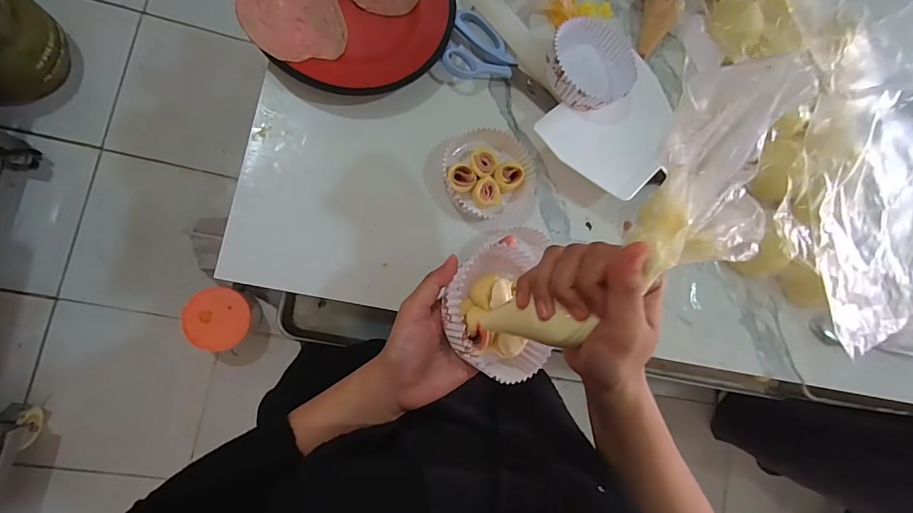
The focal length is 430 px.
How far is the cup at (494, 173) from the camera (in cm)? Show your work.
Edges: (443, 173), (535, 173)
Real span ≈ 10.0 cm
Span in pixels = 535 - 443 = 92 px
Depth = focal length × real span / span in pixels = 430 × 10.0 / 92 = 46.7 cm
